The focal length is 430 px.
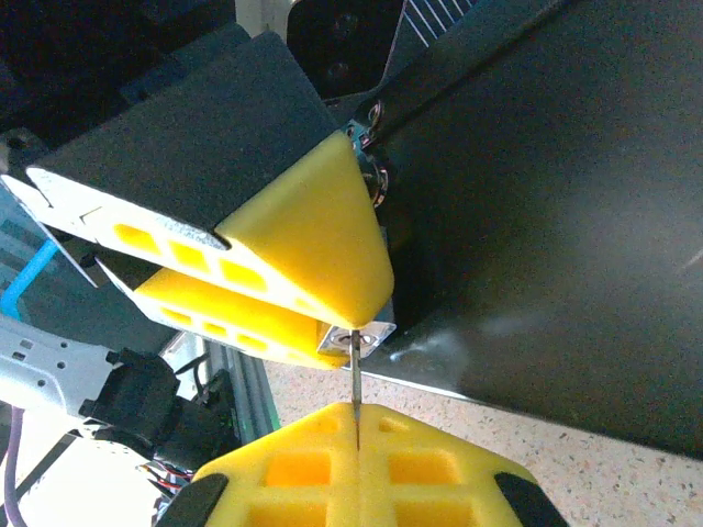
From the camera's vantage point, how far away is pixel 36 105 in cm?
8.3

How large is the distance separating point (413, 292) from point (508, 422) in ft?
0.66

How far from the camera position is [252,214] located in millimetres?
75

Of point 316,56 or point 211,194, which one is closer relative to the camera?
point 211,194

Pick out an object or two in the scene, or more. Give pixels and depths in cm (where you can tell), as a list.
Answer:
- dark box [548, 198]: 7.6 cm
- key [356, 374]

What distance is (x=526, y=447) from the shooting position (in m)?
0.26

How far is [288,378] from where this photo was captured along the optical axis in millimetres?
454

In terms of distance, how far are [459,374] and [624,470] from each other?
0.18 meters

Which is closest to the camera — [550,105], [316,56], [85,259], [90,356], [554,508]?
[554,508]

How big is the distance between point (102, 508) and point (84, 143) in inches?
26.58

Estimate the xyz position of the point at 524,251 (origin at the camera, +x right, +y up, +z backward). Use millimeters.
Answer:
(32, 3, -80)

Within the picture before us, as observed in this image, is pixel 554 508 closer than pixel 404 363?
Yes

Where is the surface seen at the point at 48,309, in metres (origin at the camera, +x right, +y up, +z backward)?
(-0.459, -0.062, -0.641)

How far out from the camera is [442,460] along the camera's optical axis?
0.231ft

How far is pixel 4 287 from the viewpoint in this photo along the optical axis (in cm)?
60.9

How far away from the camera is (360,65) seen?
158 millimetres

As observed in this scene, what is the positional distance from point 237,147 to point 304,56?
8.3 cm

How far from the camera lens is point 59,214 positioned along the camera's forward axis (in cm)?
8.6
